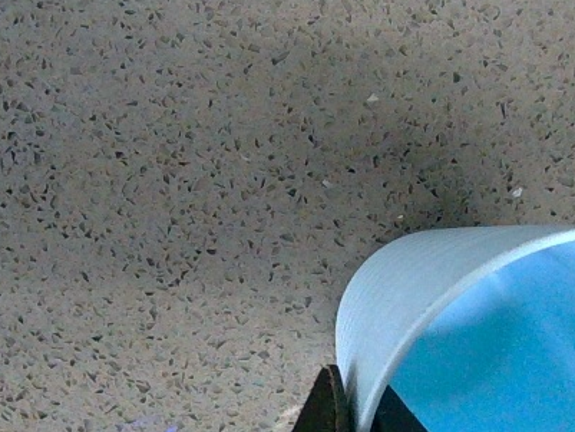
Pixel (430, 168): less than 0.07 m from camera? No.
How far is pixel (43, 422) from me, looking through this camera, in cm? 15.9
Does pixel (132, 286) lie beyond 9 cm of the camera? Yes.
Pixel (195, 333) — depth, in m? 0.164
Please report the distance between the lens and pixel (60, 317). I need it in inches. 6.3
